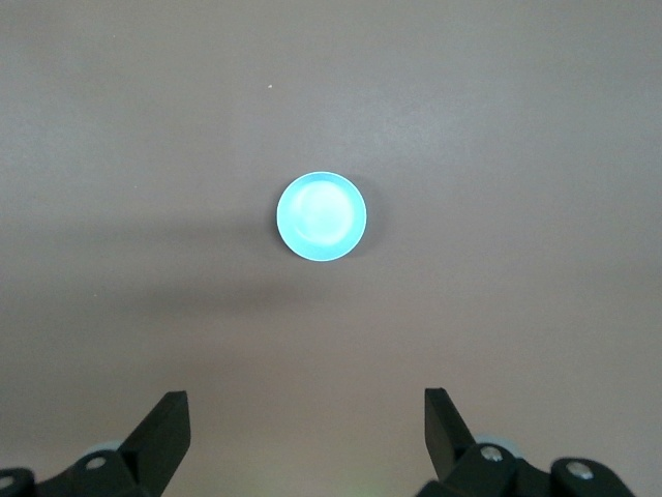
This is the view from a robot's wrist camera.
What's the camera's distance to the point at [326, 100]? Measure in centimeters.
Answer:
54.8 centimeters.
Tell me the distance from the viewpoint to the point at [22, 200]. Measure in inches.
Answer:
22.2 inches.
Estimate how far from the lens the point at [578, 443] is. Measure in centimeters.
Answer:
65.3 centimeters.
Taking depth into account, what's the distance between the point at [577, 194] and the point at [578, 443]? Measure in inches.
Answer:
16.2 inches.
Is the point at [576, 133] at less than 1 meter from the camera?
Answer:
Yes.
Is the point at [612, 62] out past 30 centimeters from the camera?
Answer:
Yes.
